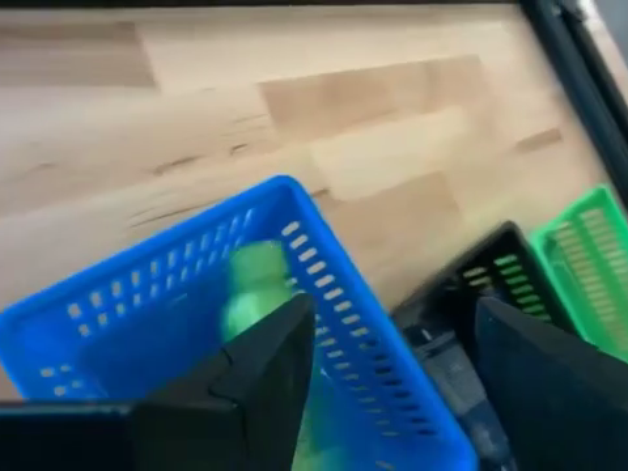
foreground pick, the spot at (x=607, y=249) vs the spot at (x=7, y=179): The spot at (x=7, y=179).
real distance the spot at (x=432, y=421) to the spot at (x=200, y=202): 15 cm.
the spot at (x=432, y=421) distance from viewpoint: 18 cm.
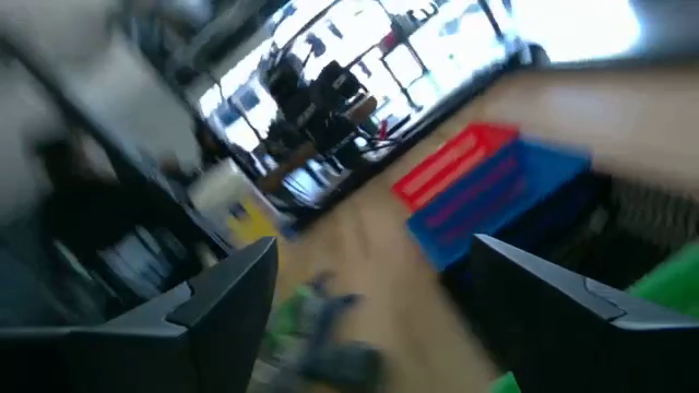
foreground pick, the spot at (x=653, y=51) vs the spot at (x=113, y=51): The spot at (x=653, y=51).
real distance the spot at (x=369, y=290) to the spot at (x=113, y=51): 190 cm.
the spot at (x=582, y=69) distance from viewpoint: 51 cm.
